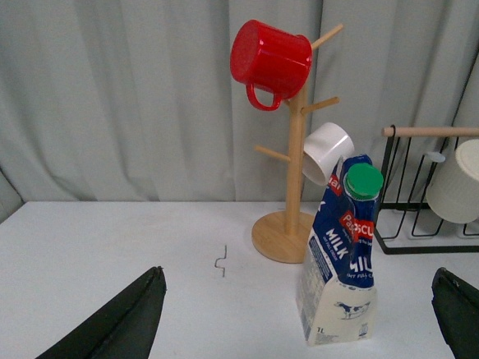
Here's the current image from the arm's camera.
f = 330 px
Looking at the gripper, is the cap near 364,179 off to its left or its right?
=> Right
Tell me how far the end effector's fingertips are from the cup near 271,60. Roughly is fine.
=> Around 296mm
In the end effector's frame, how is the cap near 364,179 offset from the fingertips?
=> 76mm to the right / 52mm down / 168mm forward
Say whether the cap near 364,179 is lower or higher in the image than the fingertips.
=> Higher
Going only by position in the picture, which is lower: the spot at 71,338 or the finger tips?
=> The spot at 71,338
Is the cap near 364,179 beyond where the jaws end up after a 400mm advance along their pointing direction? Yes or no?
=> No
